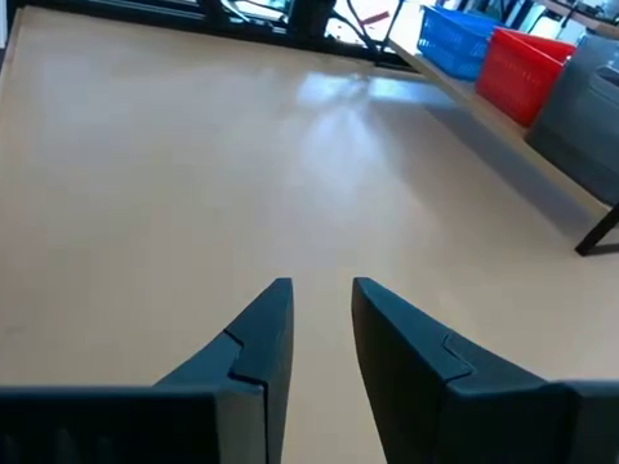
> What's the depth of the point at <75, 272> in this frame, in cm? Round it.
22 centimeters, roughly.
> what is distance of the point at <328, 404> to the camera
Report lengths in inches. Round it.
The depth is 8 inches.
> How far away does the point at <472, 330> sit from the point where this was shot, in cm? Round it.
Somewhere near 27 centimeters.
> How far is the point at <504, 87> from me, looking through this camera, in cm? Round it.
48 centimeters from the camera.
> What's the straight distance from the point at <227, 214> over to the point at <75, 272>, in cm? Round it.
About 10 centimeters, straight-line.
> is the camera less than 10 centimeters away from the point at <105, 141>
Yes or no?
no
